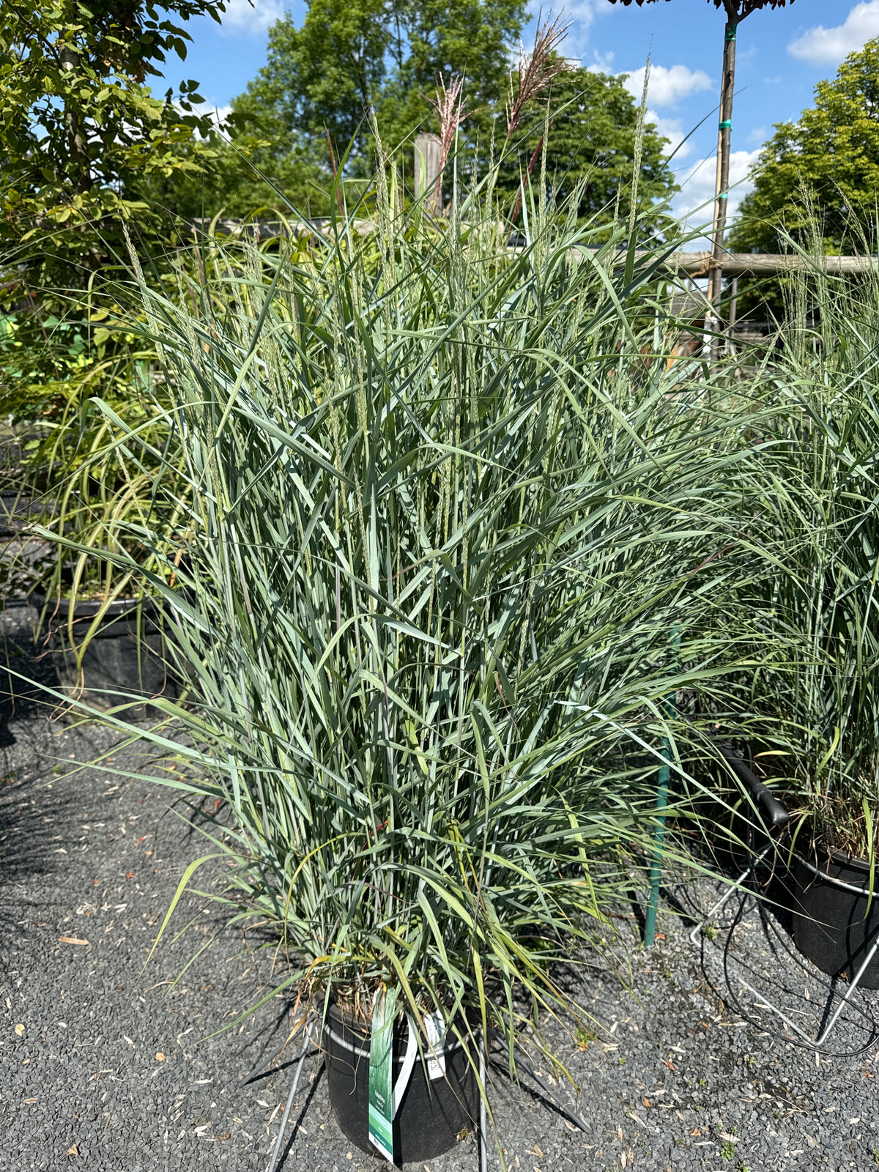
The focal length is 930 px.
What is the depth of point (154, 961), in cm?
195.0
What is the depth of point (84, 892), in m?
2.15
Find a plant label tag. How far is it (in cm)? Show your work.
Pixel: (382, 1072)
Edge pixels: (382, 1154), (384, 989)
Size in pixels = √((384 - 382)² + (1154 - 989)²) = 165 px
Actual size ≈ 24.3 cm
Depth = focal length × actual size / size in pixels = 930 × 24.3 / 165 = 137.0 cm
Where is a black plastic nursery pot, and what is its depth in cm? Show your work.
Pixel: (419, 1102)
Edge pixels: (324, 1047), (472, 1130)
Size in pixels = √((472 - 324)² + (1130 - 1047)²) = 170 px
Actual size ≈ 27.1 cm
Depth = focal length × actual size / size in pixels = 930 × 27.1 / 170 = 148.3 cm
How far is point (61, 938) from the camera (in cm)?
200.8
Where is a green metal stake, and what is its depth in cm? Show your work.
Pixel: (660, 817)
Edge pixels: (648, 946), (677, 625)
Size in pixels = √((677 - 648)² + (946 - 625)²) = 322 px
Actual size ≈ 62.0 cm
Depth = focal length × actual size / size in pixels = 930 × 62.0 / 322 = 179.1 cm
